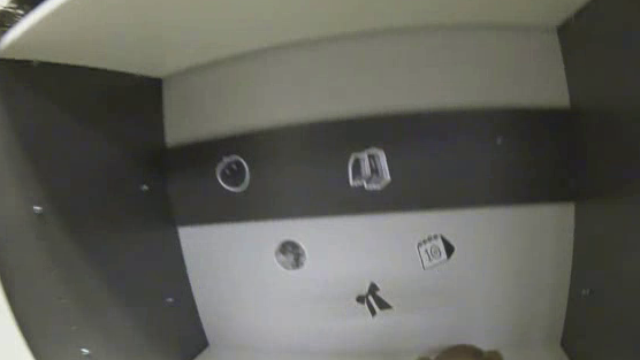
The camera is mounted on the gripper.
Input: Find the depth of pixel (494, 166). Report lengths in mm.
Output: 375
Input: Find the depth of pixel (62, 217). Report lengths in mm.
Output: 297
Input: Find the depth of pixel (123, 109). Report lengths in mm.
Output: 400
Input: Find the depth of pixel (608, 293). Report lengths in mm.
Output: 243
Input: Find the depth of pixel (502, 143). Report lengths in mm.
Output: 371
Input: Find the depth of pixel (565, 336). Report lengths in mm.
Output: 335
